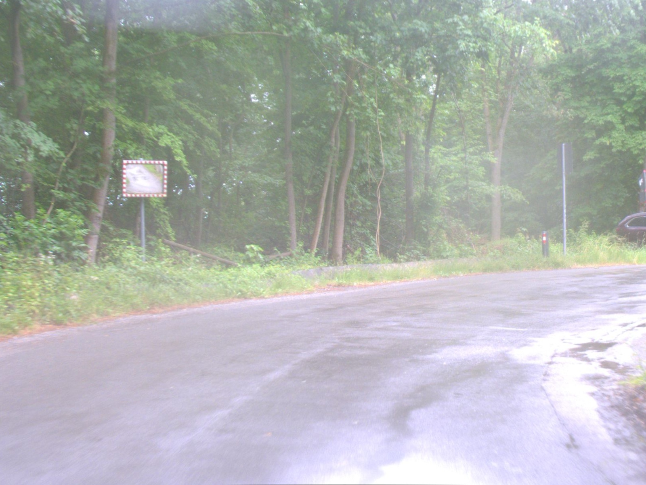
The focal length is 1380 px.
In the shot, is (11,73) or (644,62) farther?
(644,62)

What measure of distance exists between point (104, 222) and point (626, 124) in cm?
3420

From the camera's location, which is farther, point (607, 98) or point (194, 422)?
point (607, 98)

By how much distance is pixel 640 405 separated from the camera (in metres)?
11.6

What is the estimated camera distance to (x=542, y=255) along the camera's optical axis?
121 feet

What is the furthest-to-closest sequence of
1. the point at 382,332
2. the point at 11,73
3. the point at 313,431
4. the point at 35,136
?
the point at 11,73, the point at 35,136, the point at 382,332, the point at 313,431

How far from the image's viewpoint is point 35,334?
54.0 feet

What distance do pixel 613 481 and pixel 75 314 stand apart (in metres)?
11.4

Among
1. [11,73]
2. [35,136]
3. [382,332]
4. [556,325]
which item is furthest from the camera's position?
[11,73]

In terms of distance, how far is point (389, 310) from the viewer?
22249 mm

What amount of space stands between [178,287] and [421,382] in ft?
35.1

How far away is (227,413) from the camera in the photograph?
10893 millimetres

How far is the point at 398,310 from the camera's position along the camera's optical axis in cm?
2226

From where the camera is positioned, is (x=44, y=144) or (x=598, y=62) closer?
(x=44, y=144)

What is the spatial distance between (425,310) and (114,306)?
5266 millimetres

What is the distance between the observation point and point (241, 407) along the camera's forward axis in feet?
36.8

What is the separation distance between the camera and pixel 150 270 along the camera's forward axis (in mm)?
23337

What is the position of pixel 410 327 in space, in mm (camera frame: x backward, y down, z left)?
(-19248, 1178, -1215)

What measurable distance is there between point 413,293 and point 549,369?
475 inches

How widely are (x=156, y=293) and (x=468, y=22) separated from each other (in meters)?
17.3

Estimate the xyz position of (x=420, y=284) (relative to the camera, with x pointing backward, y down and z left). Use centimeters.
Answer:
(-2890, 88, -204)

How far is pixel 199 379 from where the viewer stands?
1256 cm

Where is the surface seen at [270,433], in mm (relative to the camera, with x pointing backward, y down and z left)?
(-10055, 1376, 382)
